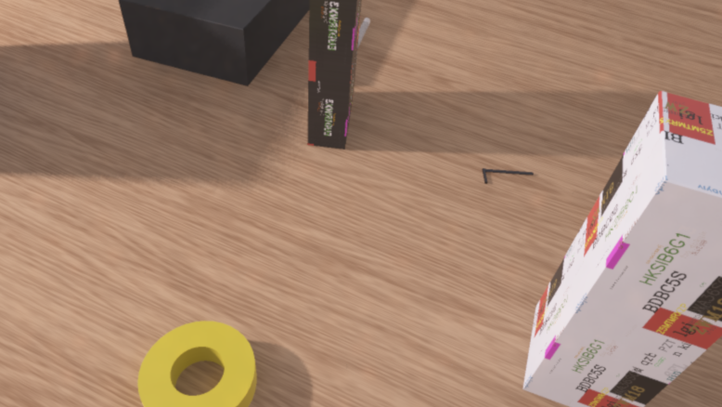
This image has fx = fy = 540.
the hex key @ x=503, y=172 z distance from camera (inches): 20.1
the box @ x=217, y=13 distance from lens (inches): 21.2
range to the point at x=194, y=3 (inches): 21.6
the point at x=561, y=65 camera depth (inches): 25.7
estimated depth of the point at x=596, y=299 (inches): 11.1
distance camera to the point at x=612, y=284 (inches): 10.7
